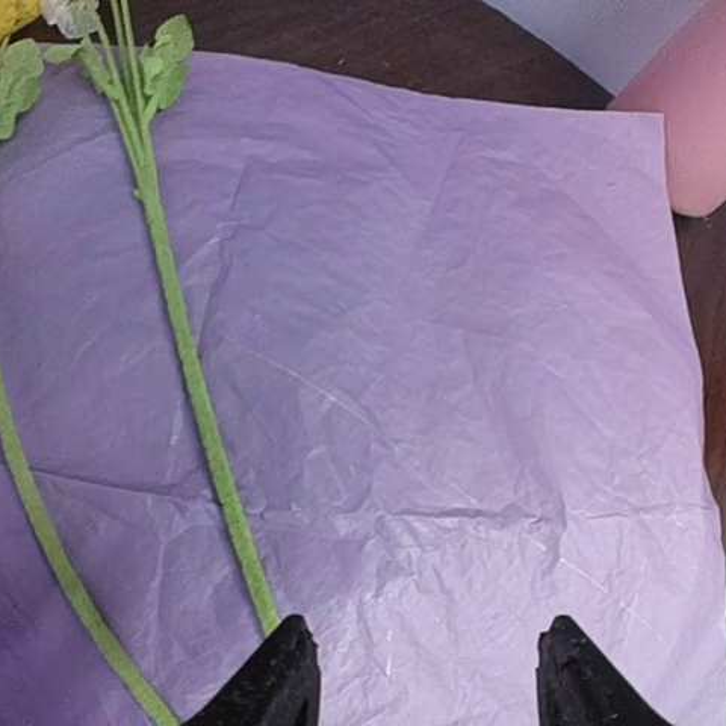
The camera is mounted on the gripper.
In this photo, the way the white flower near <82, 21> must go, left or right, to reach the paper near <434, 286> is right.
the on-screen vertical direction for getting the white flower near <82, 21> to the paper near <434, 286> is down
